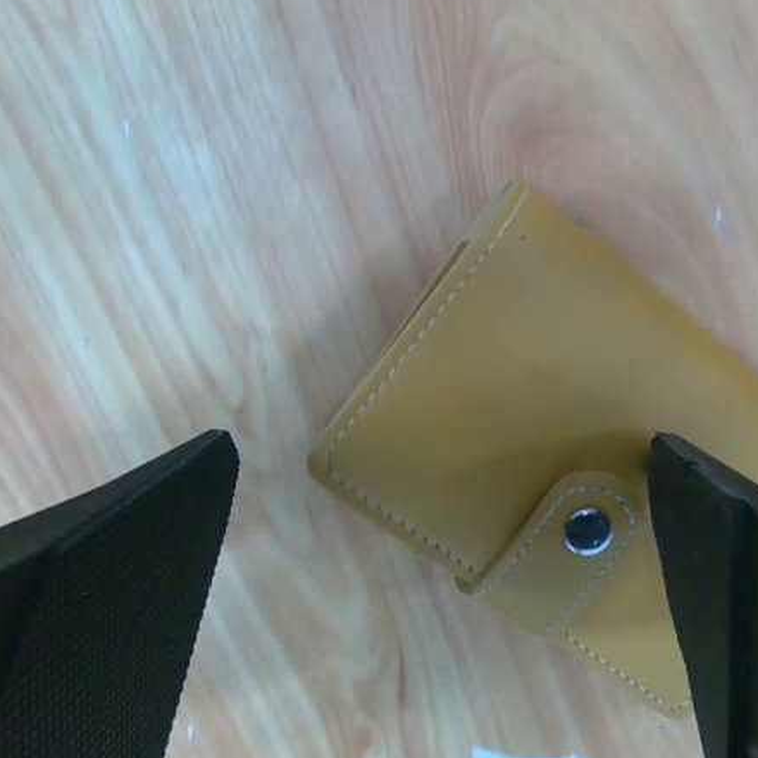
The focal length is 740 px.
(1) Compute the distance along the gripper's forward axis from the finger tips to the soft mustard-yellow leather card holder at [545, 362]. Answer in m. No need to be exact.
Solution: Roughly 0.01 m ahead of the tips.
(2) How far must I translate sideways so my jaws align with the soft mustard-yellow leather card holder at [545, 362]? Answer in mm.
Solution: Best guess: 20 mm to the right.
